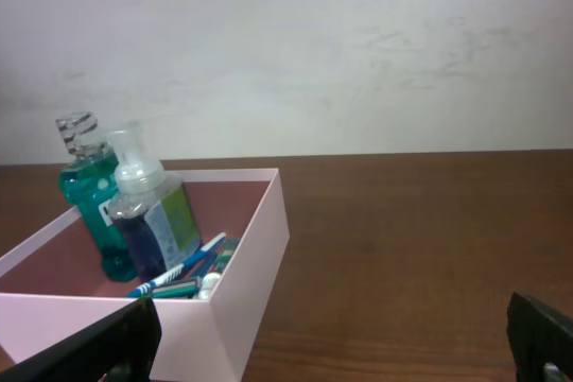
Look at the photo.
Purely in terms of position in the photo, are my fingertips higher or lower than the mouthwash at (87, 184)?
lower
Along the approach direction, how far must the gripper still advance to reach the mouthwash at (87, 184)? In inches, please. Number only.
8.6
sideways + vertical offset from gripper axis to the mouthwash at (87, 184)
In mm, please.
left: 221, down: 56
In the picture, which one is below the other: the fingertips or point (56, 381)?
point (56, 381)
